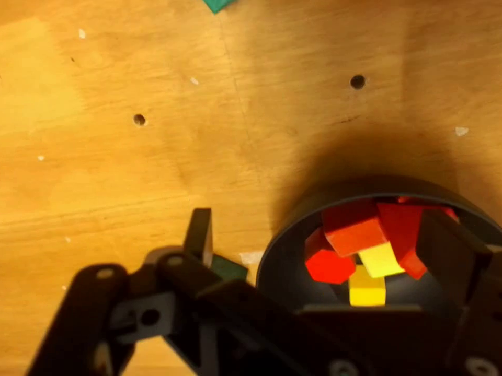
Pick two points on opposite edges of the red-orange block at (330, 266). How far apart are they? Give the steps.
Actual size: about 4.1 cm
Edge pixels: (305, 242), (345, 280)
Size in pixels = sqrt((345 - 305)^2 + (280 - 242)^2) = 55 px
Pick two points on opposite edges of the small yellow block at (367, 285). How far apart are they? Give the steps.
Actual size: about 2.8 cm
Edge pixels: (349, 285), (385, 285)
Size in pixels = 385 - 349 = 36 px
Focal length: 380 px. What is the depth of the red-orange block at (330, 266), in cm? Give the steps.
Distance = focal length * actual size / size in pixels = 380 * 4.1 / 55 = 28.3 cm
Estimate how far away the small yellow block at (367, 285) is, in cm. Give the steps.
Distance = focal length * actual size / size in pixels = 380 * 2.8 / 36 = 29.6 cm
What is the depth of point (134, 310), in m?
0.110
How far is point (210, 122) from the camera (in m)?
0.283
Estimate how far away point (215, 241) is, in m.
0.342
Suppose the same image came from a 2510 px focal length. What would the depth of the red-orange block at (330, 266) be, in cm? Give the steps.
Distance = focal length * actual size / size in pixels = 2510 * 4.1 / 55 = 187.1 cm
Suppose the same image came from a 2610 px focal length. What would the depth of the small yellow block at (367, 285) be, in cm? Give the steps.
Distance = focal length * actual size / size in pixels = 2610 * 2.8 / 36 = 203.0 cm
